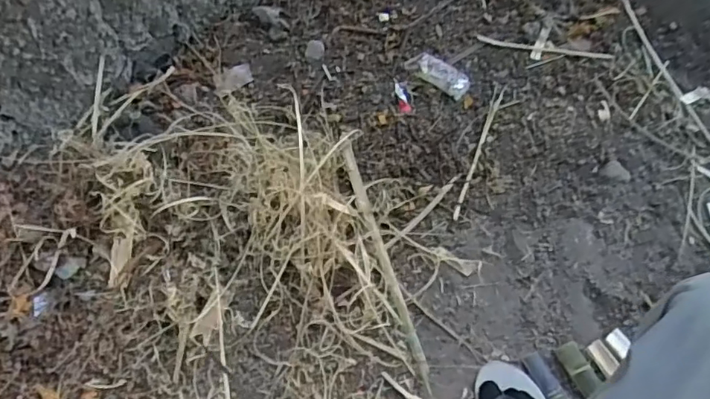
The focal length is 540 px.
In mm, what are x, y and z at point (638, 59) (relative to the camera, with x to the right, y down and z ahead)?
(613, -301, 1160)

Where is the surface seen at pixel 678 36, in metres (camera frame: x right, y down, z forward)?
(0.729, -0.367, 1.211)

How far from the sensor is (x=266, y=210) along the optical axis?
2.857 feet

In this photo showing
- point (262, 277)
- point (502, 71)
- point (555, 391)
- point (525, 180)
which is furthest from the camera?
point (502, 71)

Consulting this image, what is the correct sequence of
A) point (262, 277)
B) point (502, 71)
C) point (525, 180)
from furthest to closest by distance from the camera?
1. point (502, 71)
2. point (525, 180)
3. point (262, 277)

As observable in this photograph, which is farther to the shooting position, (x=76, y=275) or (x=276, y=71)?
(x=276, y=71)

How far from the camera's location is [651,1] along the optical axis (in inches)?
49.05

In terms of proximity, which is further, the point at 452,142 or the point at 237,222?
the point at 452,142

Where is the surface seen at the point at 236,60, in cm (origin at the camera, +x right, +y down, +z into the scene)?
(-23.4, -27.3, 105.7)

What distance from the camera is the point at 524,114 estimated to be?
106.5 cm

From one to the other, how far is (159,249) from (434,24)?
0.727m

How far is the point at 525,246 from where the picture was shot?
93.1 centimetres

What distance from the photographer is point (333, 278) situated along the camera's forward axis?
0.877 meters

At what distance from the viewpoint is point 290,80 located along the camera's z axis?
1.040 m

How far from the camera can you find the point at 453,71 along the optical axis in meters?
1.103

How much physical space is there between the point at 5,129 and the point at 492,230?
0.839 metres

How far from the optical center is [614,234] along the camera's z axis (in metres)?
0.942

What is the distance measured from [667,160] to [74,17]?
108.1 cm

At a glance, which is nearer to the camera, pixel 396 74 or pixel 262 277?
pixel 262 277

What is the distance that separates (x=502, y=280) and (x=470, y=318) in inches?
3.59

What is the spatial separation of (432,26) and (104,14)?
64.0cm

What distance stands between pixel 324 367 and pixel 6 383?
1.489ft

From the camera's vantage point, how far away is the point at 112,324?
80.4 cm
